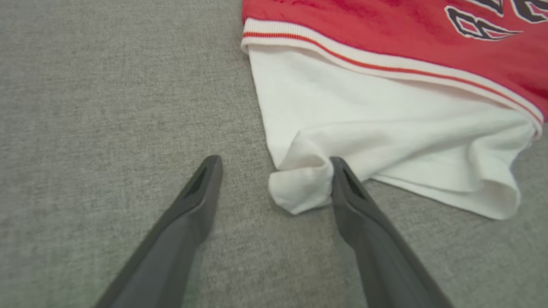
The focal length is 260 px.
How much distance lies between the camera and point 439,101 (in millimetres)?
130

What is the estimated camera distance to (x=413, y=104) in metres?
0.13

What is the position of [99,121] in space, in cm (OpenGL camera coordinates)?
(-7.2, 1.3, -10.5)

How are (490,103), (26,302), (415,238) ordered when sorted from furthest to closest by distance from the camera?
(490,103) > (415,238) > (26,302)

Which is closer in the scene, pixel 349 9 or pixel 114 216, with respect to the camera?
pixel 114 216

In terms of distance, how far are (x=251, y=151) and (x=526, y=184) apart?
0.441 feet

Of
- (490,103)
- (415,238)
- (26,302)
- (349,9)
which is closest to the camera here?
(26,302)

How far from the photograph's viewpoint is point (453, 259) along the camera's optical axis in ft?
0.33

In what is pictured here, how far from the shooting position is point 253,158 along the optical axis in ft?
0.35

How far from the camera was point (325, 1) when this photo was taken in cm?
17.3

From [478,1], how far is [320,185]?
0.21 m

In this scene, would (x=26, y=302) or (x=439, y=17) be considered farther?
(x=439, y=17)

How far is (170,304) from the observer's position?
0.06 m

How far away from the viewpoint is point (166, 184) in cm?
9.6

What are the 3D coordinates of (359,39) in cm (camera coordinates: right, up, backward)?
(5.0, 6.7, -15.2)

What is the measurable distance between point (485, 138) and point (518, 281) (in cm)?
6.0

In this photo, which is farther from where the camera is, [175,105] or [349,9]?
[349,9]

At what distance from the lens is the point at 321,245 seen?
9.5 centimetres

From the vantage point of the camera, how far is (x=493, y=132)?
0.12 m

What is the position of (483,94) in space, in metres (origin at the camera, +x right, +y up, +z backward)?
(0.101, 0.029, -0.125)

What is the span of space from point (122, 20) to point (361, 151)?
0.492 feet

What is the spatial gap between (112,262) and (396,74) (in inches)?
5.85

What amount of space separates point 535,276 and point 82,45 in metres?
0.23
